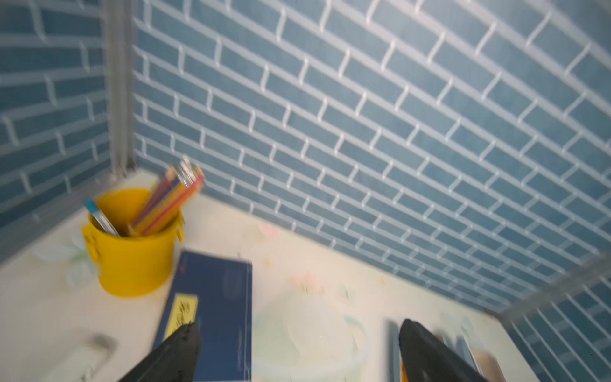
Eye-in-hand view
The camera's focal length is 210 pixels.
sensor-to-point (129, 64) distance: 41 cm
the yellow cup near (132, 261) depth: 27 cm
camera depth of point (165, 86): 43 cm
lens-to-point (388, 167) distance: 48 cm
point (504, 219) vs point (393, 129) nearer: point (393, 129)
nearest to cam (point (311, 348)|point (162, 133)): point (311, 348)
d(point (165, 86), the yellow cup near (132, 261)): 33 cm
